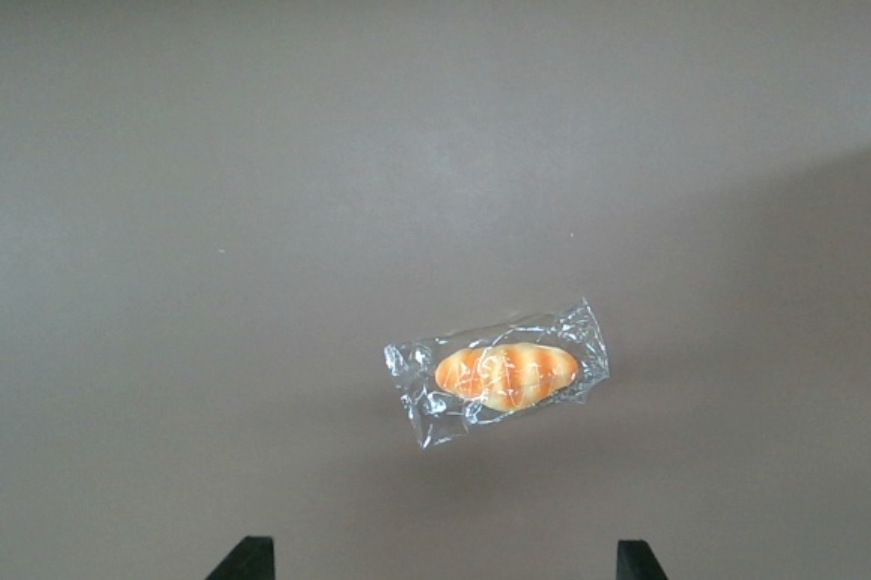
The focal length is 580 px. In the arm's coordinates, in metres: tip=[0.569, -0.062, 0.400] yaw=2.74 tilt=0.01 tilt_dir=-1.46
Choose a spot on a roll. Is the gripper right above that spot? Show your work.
Roll: pixel (503, 374)
Going straight down, the gripper lands at: (472, 323)
Error right in the picture: about 0.030 m
Error up in the picture: about -0.044 m
Picture right, in the arm's axes = (cos(yaw), sin(yaw)) = (cos(2.74), sin(2.74)) = (-0.920, 0.391)
Picture up, in the arm's axes = (-sin(yaw), cos(yaw)) = (-0.391, -0.920)
Move = error right * picture right + error up * picture up = 0.030 * (-0.920, 0.391) + (-0.044) * (-0.391, -0.920) = (-0.010, 0.052) m
New position = tip + move = (0.569, -0.062) + (-0.010, 0.052) = (0.559, -0.010) m
Length of the move = sqrt((-0.010)^2 + 0.052^2) = 0.053 m
Lined up (within 0.02 m)? 0.053 >= 0.02, so no
